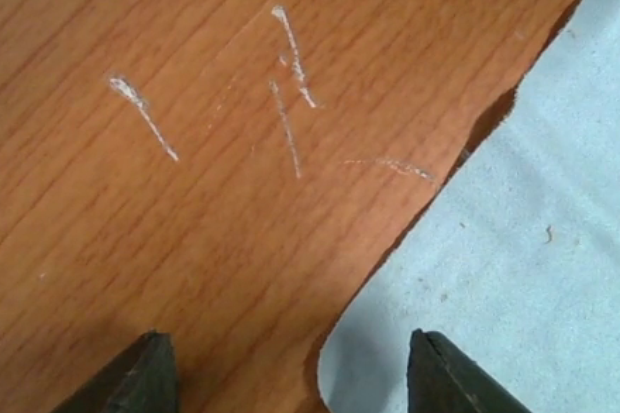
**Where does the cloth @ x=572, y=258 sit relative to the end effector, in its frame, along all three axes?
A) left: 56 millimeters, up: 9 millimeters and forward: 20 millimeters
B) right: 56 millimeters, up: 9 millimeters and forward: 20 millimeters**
B) right: 56 millimeters, up: 9 millimeters and forward: 20 millimeters

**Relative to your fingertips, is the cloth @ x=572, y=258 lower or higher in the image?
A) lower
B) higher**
B) higher

